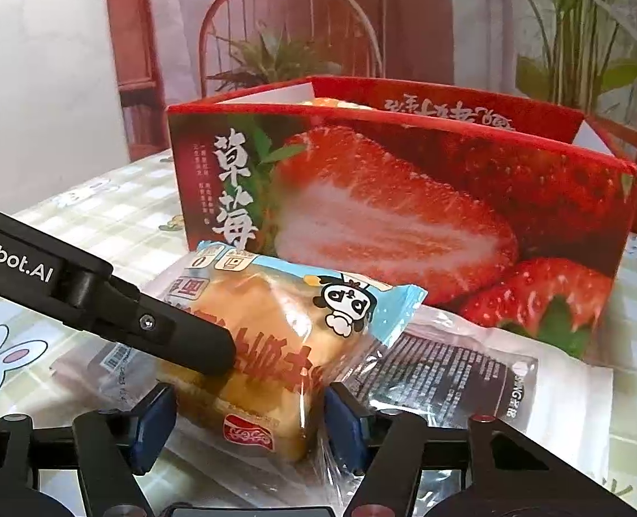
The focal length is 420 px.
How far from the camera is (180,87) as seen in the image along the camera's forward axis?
2.859 feet

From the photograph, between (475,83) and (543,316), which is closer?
(543,316)

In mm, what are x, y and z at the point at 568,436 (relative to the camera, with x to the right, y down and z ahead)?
(128, 83, 170)

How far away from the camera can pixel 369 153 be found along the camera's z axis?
22.9 centimetres

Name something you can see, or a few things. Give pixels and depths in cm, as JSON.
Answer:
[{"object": "flat bag", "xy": [467, 379], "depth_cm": 19.4}]

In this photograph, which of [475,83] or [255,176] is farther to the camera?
[475,83]

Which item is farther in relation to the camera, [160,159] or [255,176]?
[160,159]

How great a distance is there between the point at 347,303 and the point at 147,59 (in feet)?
3.22

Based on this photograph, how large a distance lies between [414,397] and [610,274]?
12.7 cm

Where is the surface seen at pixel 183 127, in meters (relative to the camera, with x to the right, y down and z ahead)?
(-0.094, -0.096, 0.284)

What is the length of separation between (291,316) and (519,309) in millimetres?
147

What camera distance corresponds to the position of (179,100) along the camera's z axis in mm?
891

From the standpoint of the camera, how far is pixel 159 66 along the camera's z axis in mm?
877

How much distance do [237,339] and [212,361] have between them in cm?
1.3

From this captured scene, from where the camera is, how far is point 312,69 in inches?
26.85

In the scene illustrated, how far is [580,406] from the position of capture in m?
0.18

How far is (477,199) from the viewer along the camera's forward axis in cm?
21.1

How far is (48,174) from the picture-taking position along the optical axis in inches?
41.26
